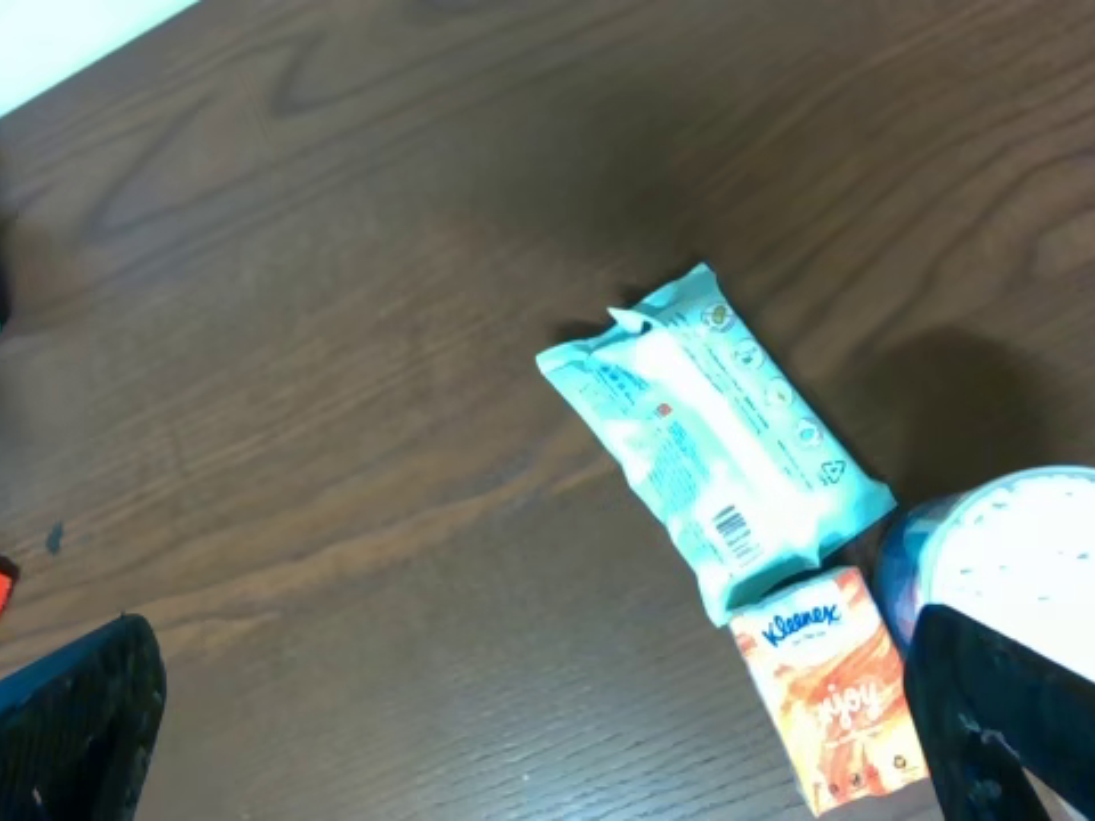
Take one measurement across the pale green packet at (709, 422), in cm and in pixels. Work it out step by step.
Real size ≈ 12.7 cm
Opposite edges: (631, 308), (810, 569)
Apparent size = sqrt((810 - 631)^2 + (569 - 308)^2) = 316 px
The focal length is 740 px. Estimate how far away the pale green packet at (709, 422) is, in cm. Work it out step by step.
Depth = focal length * real size / apparent size = 740 * 12.7 / 316 = 29.7 cm
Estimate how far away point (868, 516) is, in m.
0.292
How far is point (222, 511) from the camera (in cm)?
36.8
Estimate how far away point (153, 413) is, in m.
0.389
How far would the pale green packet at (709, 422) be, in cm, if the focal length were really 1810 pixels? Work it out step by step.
Depth = focal length * real size / apparent size = 1810 * 12.7 / 316 = 72.7 cm
